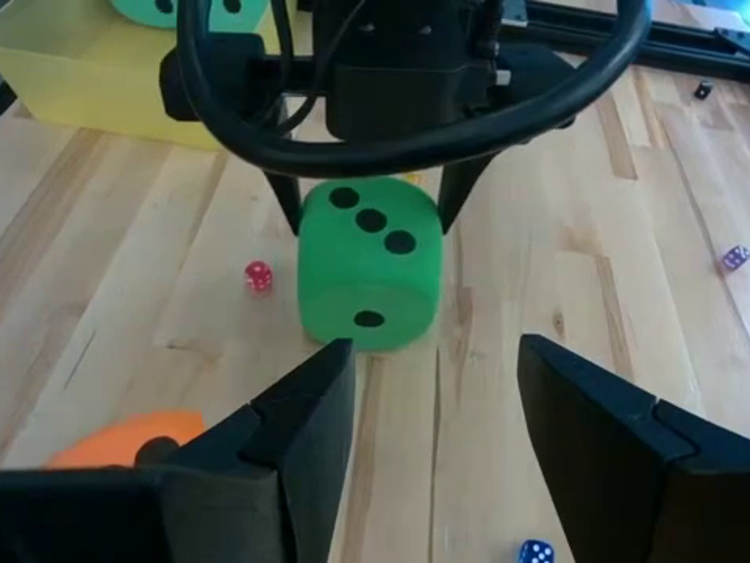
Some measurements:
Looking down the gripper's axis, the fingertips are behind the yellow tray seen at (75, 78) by 29.4 cm.
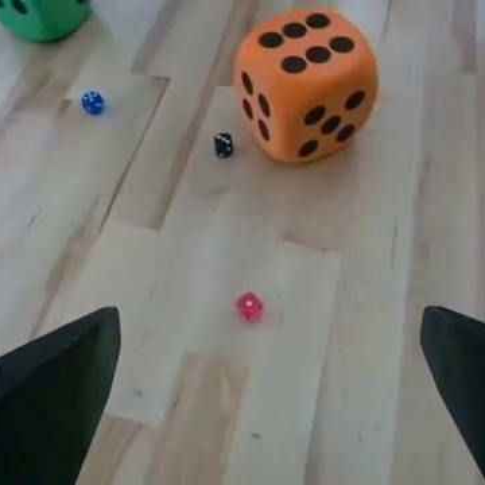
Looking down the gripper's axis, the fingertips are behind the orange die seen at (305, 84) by 20.0 cm.
